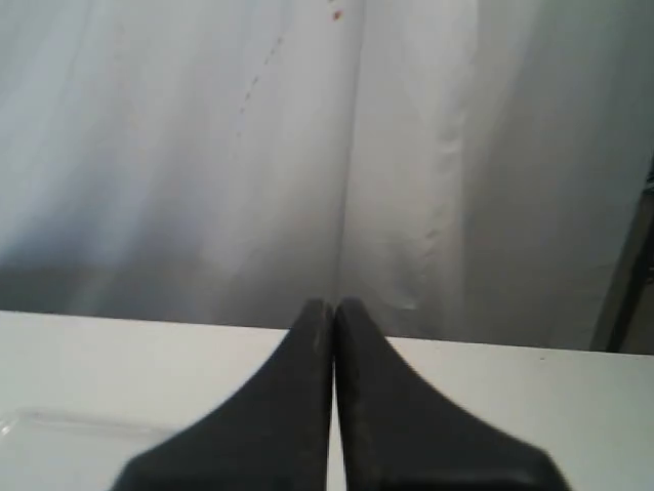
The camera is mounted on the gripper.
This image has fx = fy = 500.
The spot at (433, 361) — depth? Measure in inches. Number only.
Answer:
23.4
For the log: distance between the spot at (271, 60) and the spot at (433, 361)? Measure in inches. Number only.
Answer:
16.7
What is the Euclidean distance between the spot at (338, 56) and the spot at (634, 67)? Measure in inches. Number only.
Answer:
14.7
Could you check which is nearer to the camera, the spot at (225, 297) or the spot at (271, 60)?
Answer:
spot at (271, 60)
Estimate the camera's range to the spot at (634, 67). Measure in inches. Number only.
Answer:
25.0
